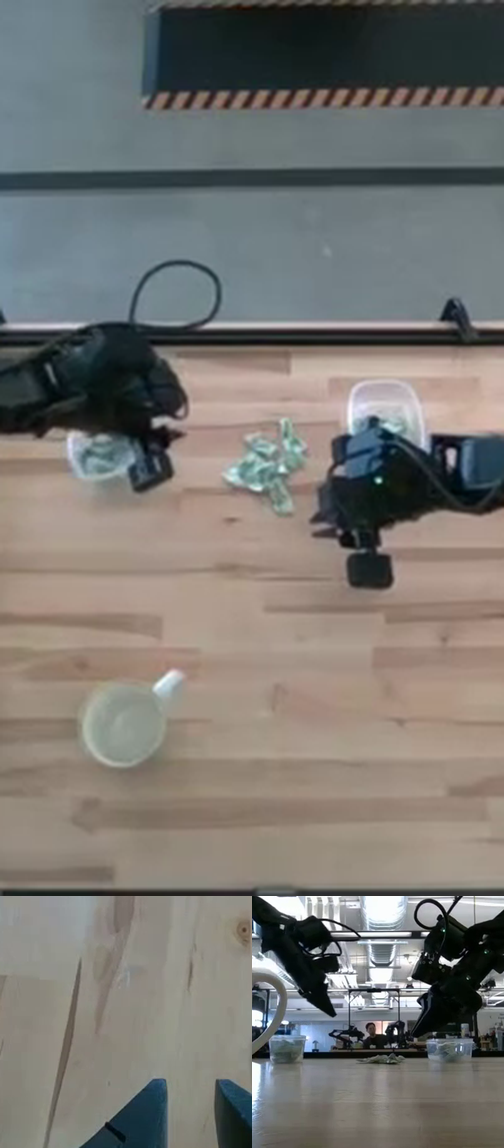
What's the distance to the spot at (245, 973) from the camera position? 18.5 cm
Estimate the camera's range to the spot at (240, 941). 19.3 cm
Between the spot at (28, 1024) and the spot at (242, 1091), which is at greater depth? the spot at (28, 1024)
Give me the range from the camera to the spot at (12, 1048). 17.0 cm
